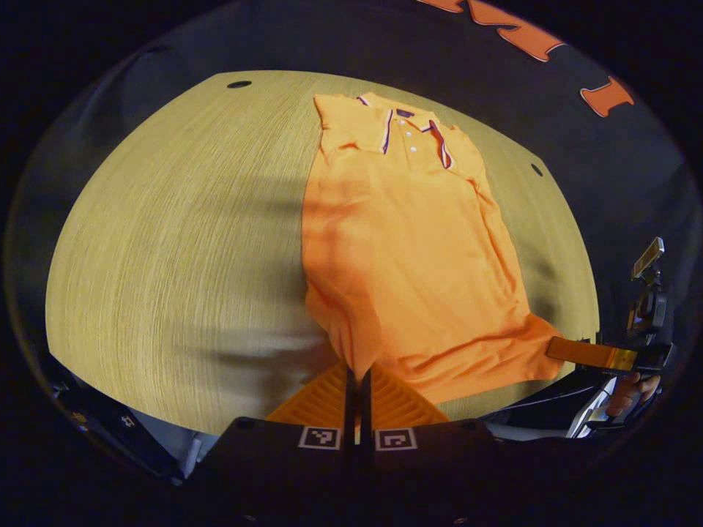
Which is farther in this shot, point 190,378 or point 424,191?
point 424,191

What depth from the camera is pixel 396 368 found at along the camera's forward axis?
0.624 ft

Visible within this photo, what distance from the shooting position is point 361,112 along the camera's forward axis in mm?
340

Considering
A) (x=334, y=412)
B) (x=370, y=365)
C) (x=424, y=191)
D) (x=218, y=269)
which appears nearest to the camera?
(x=334, y=412)

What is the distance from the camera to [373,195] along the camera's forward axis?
0.265m

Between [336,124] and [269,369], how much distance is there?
1.242ft

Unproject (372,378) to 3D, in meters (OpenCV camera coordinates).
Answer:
(0.012, 0.078, 0.125)

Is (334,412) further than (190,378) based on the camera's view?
No

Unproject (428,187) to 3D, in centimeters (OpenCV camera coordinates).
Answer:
(10.5, -12.1, 29.7)

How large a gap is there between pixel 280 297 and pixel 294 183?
15.0 centimetres

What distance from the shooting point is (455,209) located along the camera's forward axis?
293mm

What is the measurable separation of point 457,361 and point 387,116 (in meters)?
0.446

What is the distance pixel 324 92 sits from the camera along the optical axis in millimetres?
361

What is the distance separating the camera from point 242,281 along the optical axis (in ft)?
0.652

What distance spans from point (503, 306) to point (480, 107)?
0.625 metres

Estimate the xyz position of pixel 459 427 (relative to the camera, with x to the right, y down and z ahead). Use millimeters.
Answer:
(41, 71, 61)

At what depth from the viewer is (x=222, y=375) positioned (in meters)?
0.162

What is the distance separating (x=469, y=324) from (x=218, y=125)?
48.1 centimetres

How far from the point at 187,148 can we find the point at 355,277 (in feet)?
1.053

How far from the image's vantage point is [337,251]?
0.734 ft

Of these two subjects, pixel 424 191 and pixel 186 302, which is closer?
pixel 186 302

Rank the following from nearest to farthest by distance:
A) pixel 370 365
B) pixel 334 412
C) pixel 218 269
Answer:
pixel 334 412 → pixel 370 365 → pixel 218 269

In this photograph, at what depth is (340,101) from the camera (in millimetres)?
347
